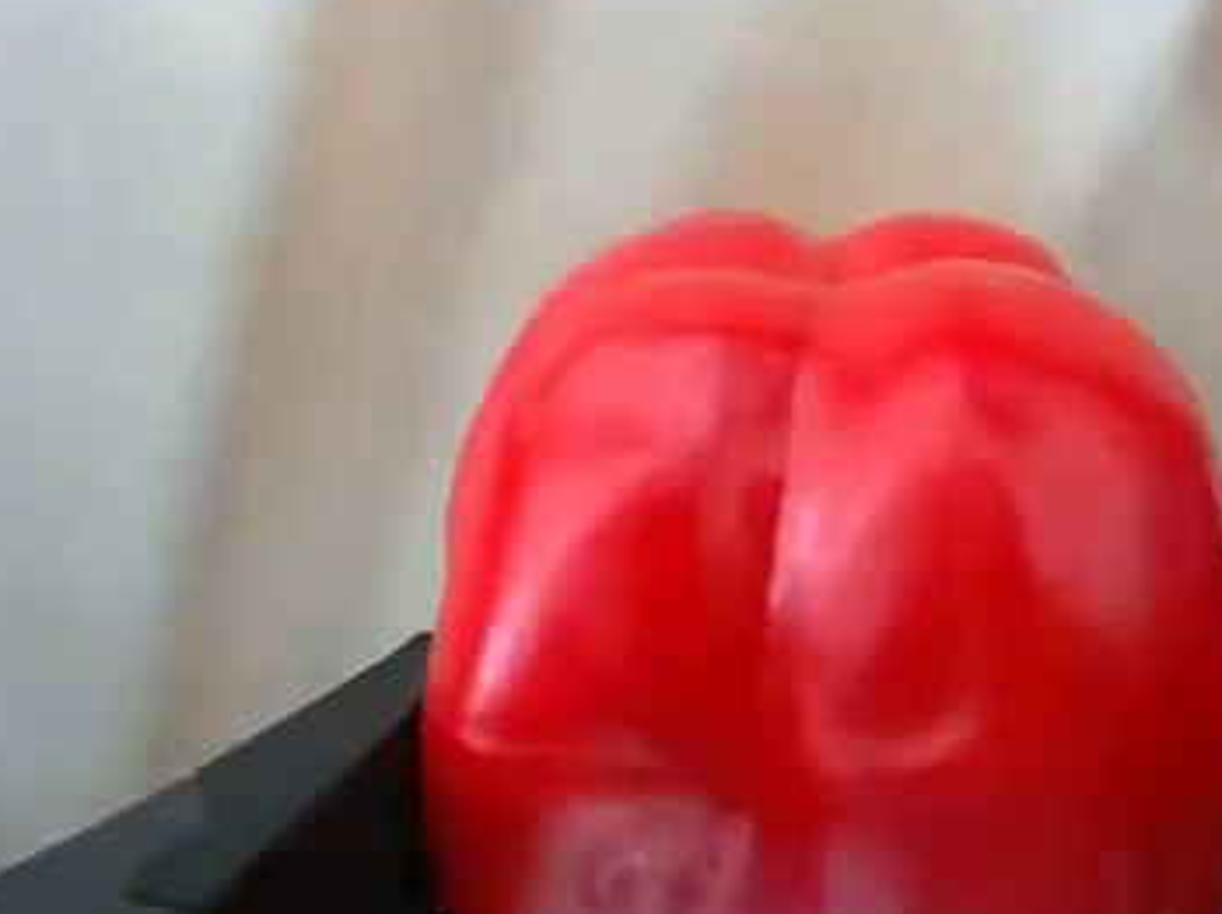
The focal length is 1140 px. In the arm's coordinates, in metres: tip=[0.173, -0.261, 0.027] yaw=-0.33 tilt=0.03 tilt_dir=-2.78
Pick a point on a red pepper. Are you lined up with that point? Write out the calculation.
Red pepper: pixel (842, 684)
Where the gripper would land: (822, 681)
Error right in the picture ≈ 0.000 m
Error up in the picture ≈ 0.020 m
Picture right, in the arm's axes = (cos(yaw), sin(yaw)) = (cos(-0.33), sin(-0.33)) = (0.946, -0.324)
Picture up, in the arm's axes = (-sin(yaw), cos(yaw)) = (0.324, 0.946)
Move = error right × picture right + error up × picture up = 0.000 × (0.946, -0.324) + 0.020 × (0.324, 0.946) = (0.006, 0.019) m
New position = tip + move = (0.173, -0.261) + (0.006, 0.019) = (0.179, -0.242) m
Distance to move = √(0.006² + 0.019²) = 0.01992 m
Lined up (within 0.02 m)? 0.01992 < 0.02, so yes
